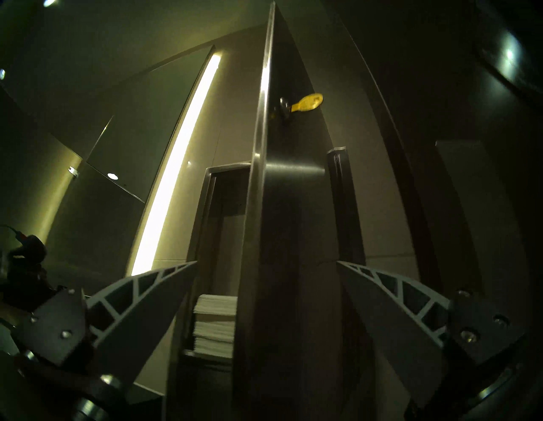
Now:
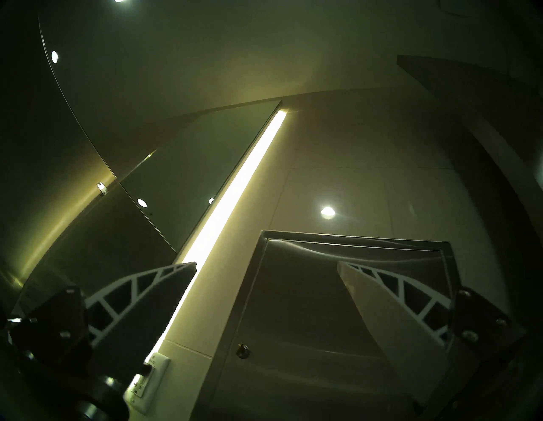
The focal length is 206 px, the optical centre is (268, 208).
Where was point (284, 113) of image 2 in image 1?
[218, 56]
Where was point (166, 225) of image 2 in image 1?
[134, 182]
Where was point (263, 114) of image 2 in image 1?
[198, 61]
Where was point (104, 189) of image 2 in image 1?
[75, 172]
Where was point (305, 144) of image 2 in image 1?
[238, 84]
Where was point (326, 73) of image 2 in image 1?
[254, 7]
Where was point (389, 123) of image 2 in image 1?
[313, 49]
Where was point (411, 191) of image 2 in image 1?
[322, 109]
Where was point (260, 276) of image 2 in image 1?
[210, 199]
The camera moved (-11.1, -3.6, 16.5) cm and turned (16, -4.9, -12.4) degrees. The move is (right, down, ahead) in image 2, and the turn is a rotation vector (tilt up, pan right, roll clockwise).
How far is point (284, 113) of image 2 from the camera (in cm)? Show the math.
Same point in image 1: (218, 56)
Lens distortion: too large to triangulate
Estimated depth ≈ 118.7 cm
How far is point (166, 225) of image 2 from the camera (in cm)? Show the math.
Same point in image 1: (134, 182)
Lens distortion: too large to triangulate
Estimated depth ≈ 57.2 cm
